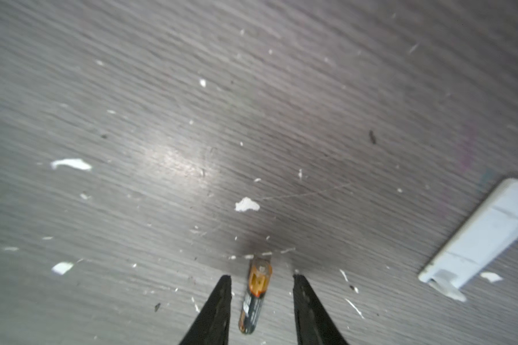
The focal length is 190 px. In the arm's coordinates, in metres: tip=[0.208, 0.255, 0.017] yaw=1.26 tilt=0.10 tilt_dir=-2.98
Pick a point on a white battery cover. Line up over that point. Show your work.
White battery cover: at (484, 235)
Spot straight below the gripper: (261, 283)
Offset right in the image ≈ 0.105 m
Offset up in the image ≈ 0.023 m
Image right, in the arm's axes = (cos(yaw), sin(yaw)) = (cos(1.26), sin(1.26)) = (0.306, 0.952)
Image up, in the arm's axes = (-sin(yaw), cos(yaw)) = (-0.952, 0.306)
Move = offset right × image right + offset up × image up = 0.105 × (0.306, 0.952) + 0.023 × (-0.952, 0.306) = (0.010, 0.107) m
Goal = tip + move = (0.208, 0.255) + (0.010, 0.107) = (0.218, 0.362) m
Distance to move = √(0.010² + 0.107²) = 0.107 m
Lined up already (within 0.02 m)? 0.107 ≥ 0.02, so no
